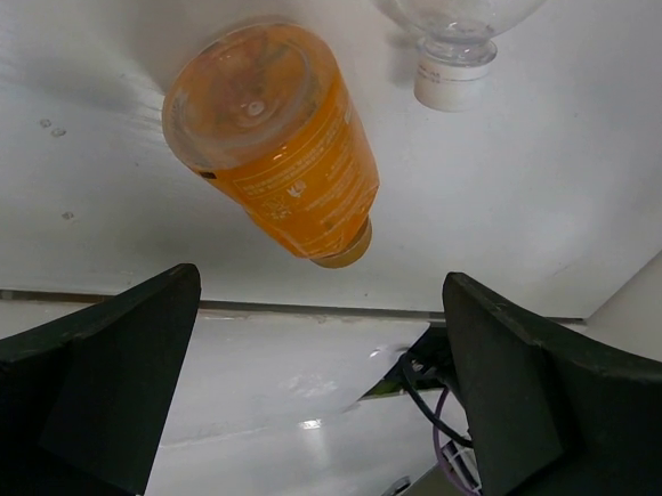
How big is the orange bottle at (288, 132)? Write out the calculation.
Real size ≈ 8.6 cm
Opposite edges: (198, 56), (372, 202)
Size in pixels = √((372 − 198)² + (202 − 56)²) = 227 px
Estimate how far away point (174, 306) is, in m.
0.13
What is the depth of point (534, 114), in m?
0.29
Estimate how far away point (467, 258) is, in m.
0.37
